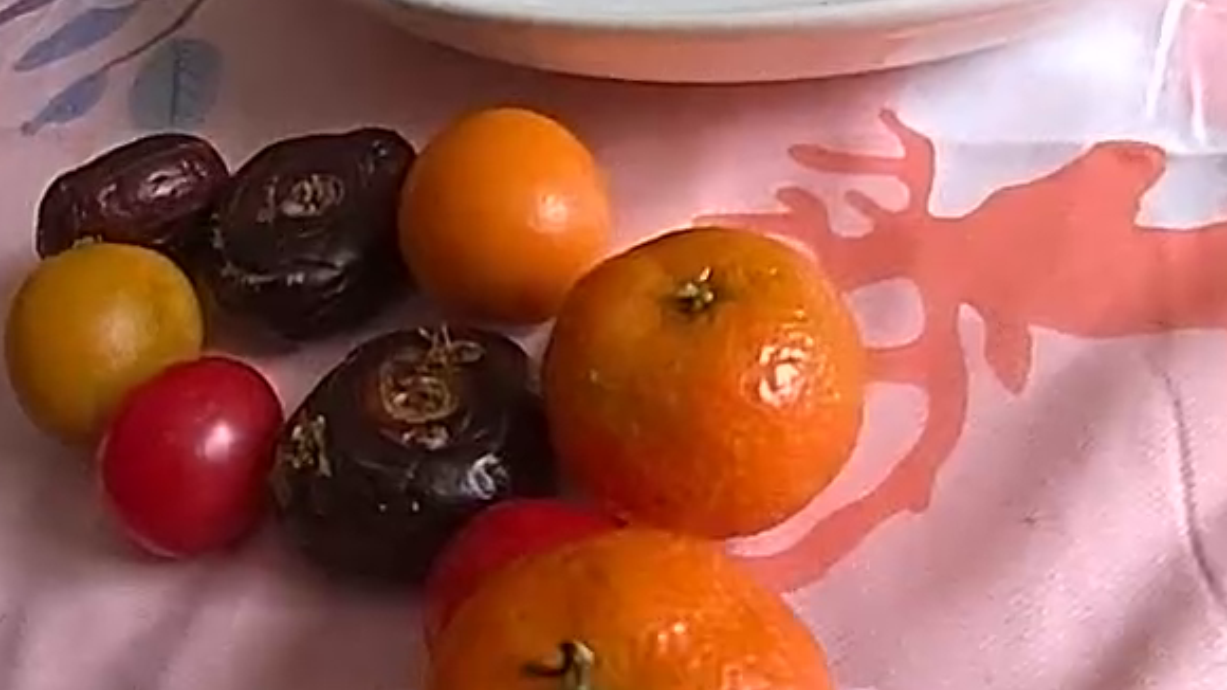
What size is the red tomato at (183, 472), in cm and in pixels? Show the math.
Actual size: about 3.2 cm
Opposite edges: (166, 554), (209, 356)
Size in the image = sqrt((209 - 166)^2 + (554 - 356)^2) = 203 px
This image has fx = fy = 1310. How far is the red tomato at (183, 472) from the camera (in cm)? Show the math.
Depth = focal length * actual size / size in the image = 1310 * 3.2 / 203 = 20.7 cm
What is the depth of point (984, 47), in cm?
24.1
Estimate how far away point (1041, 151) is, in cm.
22.3
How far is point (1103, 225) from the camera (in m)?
0.21
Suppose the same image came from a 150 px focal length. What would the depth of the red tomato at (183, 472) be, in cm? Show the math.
Depth = focal length * actual size / size in the image = 150 * 3.2 / 203 = 2.4 cm
